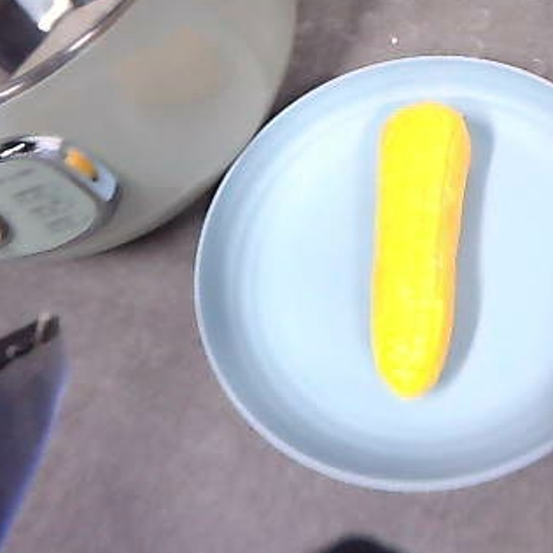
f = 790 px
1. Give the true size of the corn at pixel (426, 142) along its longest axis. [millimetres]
128 mm
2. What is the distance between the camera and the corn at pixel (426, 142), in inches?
14 in
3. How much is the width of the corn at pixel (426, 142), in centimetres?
3 cm
